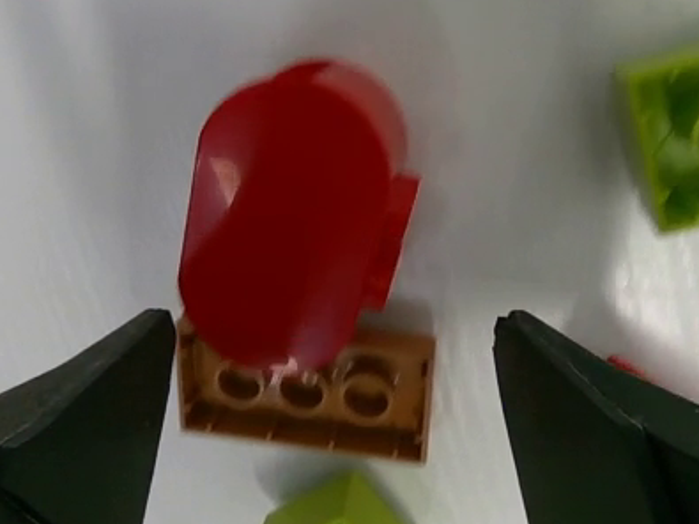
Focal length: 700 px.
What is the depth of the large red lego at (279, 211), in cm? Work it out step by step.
Real size ≈ 4.3 cm
Endpoints: (191, 198), (403, 230)
Apparent size = √((403 − 191)² + (230 − 198)²) = 214 px
Depth = focal length × real size / apparent size = 700 × 4.3 / 214 = 14.1 cm
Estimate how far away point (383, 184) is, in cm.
12.8
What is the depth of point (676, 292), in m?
0.157
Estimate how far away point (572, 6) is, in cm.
14.2
